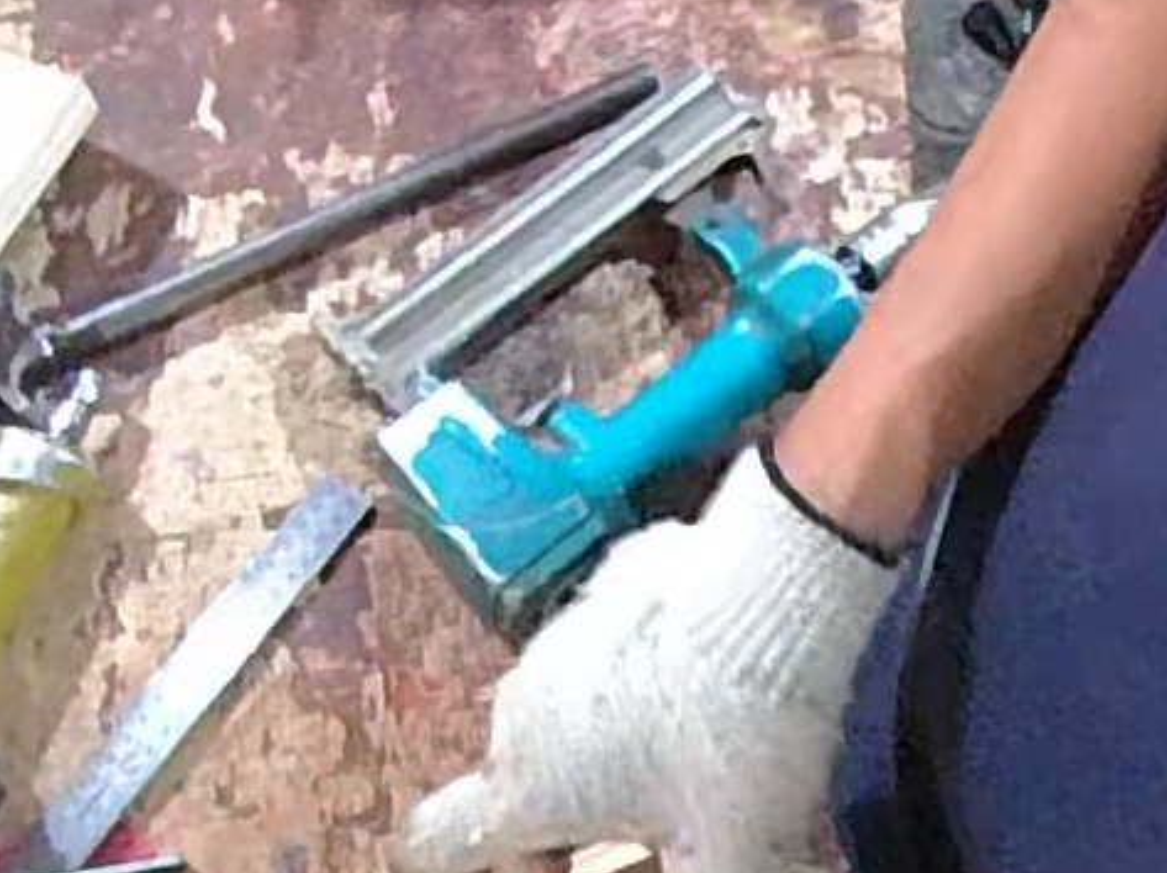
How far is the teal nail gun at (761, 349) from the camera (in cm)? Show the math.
Edge pixels: (473, 610), (929, 204)
True span ≈ 25.0 cm
Span in the image = sqrt((929 - 473)^2 + (610 - 204)^2) = 611 px
Focal length ≈ 1530 px
Depth = focal length * true span / span in the image = 1530 * 25.0 / 611 = 62.6 cm
